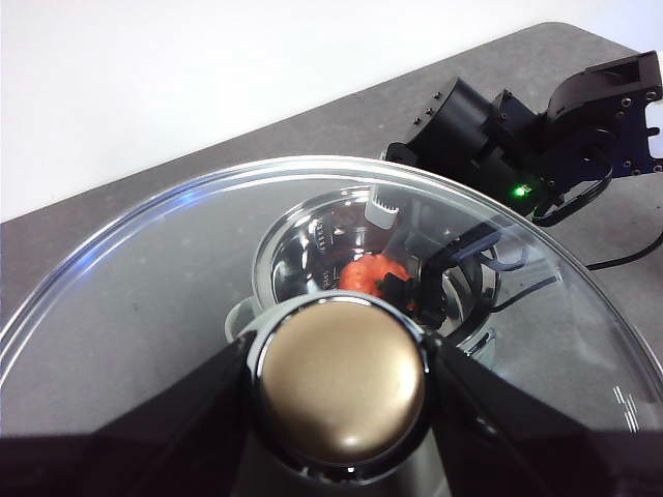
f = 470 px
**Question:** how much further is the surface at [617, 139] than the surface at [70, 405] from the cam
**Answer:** 14.1 cm.

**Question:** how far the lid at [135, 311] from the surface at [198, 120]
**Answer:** 70.9 cm.

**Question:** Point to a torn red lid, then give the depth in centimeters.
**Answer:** Not visible.

